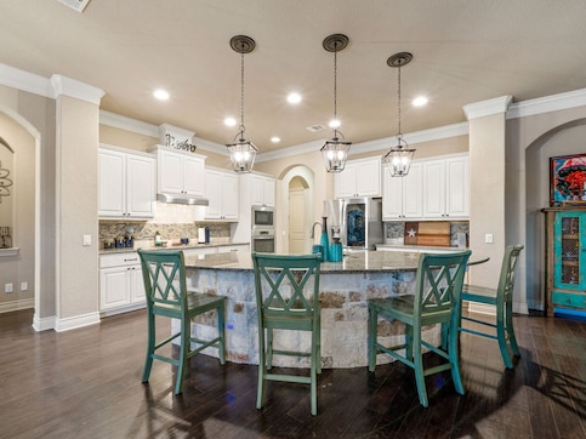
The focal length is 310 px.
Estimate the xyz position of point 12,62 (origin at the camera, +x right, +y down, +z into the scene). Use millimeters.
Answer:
(-2929, -1640, 3055)

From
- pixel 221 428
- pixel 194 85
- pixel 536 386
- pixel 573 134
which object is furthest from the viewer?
pixel 573 134

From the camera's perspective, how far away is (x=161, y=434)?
1.75 m

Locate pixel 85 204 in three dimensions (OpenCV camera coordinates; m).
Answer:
(-2.55, -0.19, 3.65)

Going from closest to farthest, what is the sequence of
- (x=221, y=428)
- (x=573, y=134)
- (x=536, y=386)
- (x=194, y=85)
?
(x=221, y=428) → (x=536, y=386) → (x=194, y=85) → (x=573, y=134)

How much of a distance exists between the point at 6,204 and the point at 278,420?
16.0ft

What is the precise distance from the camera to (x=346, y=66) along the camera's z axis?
3.31 metres

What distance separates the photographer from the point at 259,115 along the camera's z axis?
4705mm

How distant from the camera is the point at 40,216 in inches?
136

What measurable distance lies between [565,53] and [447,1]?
1.74 meters

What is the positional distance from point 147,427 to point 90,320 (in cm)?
244

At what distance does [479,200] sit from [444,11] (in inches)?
109

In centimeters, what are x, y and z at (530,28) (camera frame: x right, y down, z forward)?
(202, -163, 278)

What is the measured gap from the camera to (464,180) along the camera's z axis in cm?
494

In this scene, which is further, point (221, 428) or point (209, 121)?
point (209, 121)

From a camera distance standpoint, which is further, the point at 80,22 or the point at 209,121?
the point at 209,121

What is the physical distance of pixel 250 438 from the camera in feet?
5.71

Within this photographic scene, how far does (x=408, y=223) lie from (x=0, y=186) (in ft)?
21.2

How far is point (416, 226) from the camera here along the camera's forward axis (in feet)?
18.7

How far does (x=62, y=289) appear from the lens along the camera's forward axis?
343 cm

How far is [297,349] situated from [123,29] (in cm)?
313

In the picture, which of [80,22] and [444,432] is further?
[80,22]

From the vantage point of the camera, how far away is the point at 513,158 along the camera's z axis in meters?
4.59
